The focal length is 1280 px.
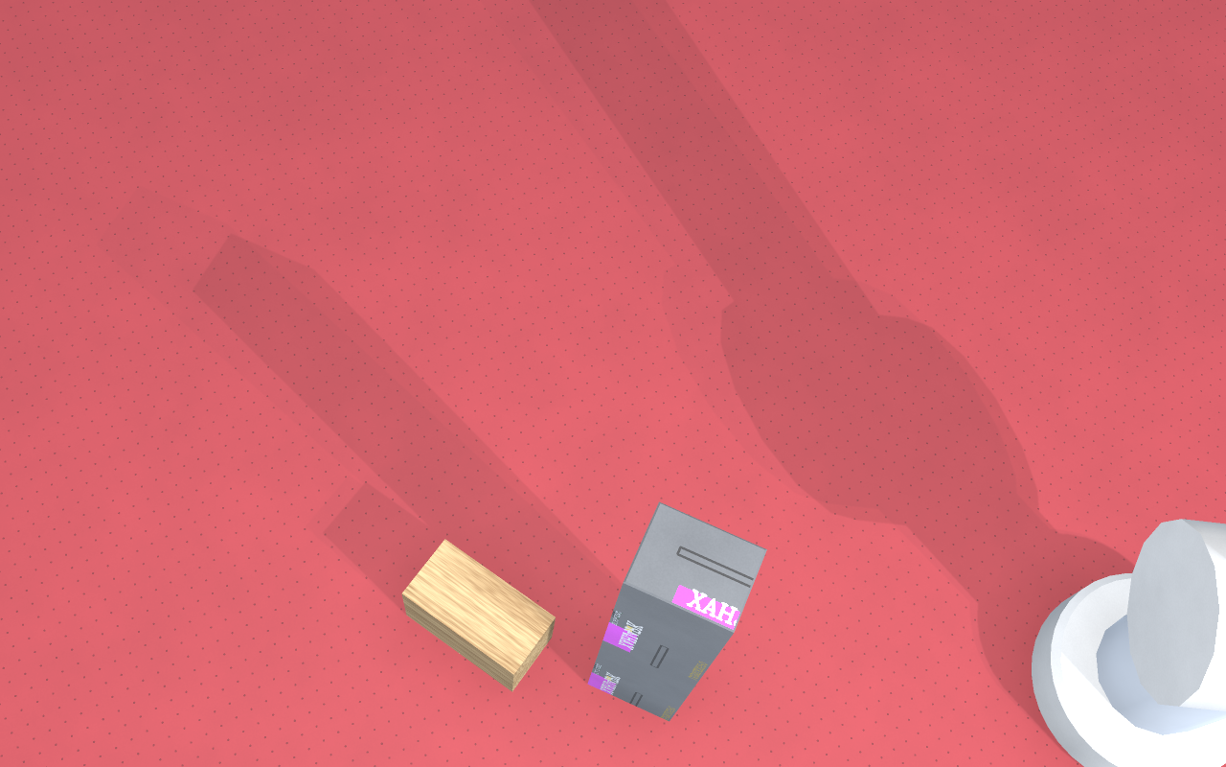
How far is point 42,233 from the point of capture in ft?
2.563

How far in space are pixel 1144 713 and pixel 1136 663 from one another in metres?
0.062

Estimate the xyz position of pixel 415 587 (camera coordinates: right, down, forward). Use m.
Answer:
(-0.103, 0.106, 0.666)

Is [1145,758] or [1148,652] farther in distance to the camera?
[1145,758]

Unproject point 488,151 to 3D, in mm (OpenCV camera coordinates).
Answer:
(-81, -151, 835)

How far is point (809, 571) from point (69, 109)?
547 mm

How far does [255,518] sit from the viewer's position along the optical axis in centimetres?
71.9

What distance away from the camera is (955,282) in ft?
2.707

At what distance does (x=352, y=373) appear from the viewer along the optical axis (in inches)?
29.96

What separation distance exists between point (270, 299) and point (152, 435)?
107 millimetres

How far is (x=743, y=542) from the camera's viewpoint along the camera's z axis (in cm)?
52.6

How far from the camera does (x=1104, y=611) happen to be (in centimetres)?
70.4

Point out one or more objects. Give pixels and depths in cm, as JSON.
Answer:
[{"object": "box", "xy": [674, 611], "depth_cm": 51.9}]

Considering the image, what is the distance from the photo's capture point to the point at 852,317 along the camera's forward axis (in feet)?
2.649

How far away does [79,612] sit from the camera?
689mm

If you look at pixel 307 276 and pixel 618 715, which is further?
pixel 307 276

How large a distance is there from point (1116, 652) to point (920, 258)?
0.281m

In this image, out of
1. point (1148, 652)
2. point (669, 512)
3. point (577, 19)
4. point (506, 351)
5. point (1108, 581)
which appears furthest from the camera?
point (577, 19)
